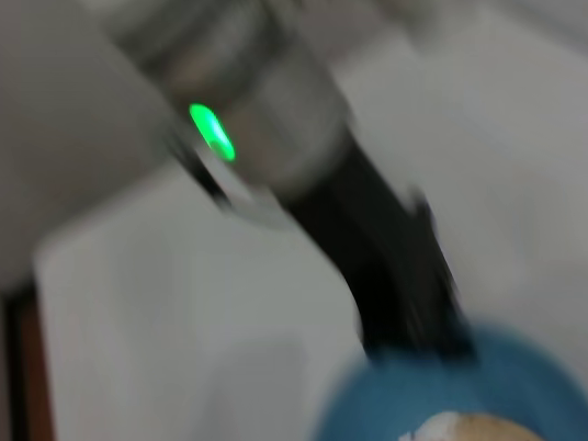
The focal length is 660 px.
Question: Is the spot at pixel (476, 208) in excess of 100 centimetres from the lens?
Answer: No

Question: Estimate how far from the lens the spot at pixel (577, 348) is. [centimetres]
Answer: 44.4 centimetres

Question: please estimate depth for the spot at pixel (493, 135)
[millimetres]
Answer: 631 millimetres

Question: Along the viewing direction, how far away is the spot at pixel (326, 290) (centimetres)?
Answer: 56.6 centimetres

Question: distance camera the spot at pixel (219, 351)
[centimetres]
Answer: 56.4 centimetres

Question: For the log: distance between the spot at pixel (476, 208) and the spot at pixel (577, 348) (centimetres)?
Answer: 15.8 centimetres

